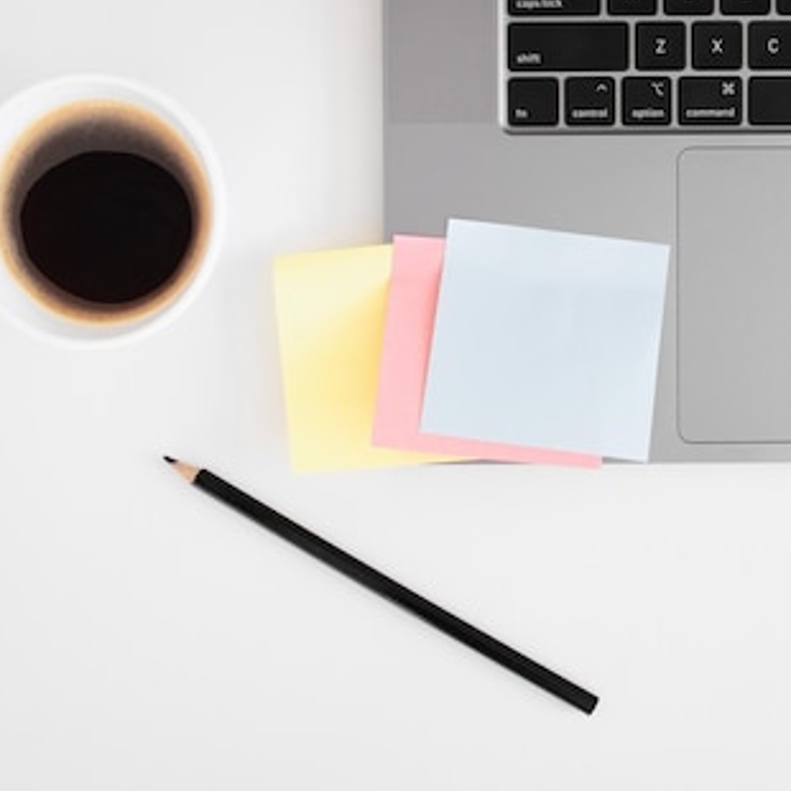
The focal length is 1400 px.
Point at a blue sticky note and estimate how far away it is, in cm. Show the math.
Pixel: (547, 340)
Endpoints: (435, 320), (657, 358)
Size in the image = √((657 - 435)² + (358 - 320)²) = 225 px
Physical size ≈ 7.8 cm
Depth = focal length × physical size / size in the image = 1400 × 7.8 / 225 = 48.5 cm
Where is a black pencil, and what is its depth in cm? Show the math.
Pixel: (384, 585)
Endpoints: (164, 458), (593, 708)
Size in the image = √((593 - 164)² + (708 - 458)²) = 497 px
Physical size ≈ 17.5 cm
Depth = focal length × physical size / size in the image = 1400 × 17.5 / 497 = 49.3 cm
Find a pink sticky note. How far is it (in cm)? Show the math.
Pixel: (414, 366)
Endpoints: (394, 243), (470, 458)
Size in the image = √((470 - 394)² + (458 - 243)²) = 228 px
Physical size ≈ 7.9 cm
Depth = focal length × physical size / size in the image = 1400 × 7.9 / 228 = 48.5 cm
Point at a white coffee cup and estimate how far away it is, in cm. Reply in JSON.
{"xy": [88, 210], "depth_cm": 46.4}
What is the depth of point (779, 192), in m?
0.475
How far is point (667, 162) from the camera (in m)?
0.470
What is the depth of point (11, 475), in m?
0.497
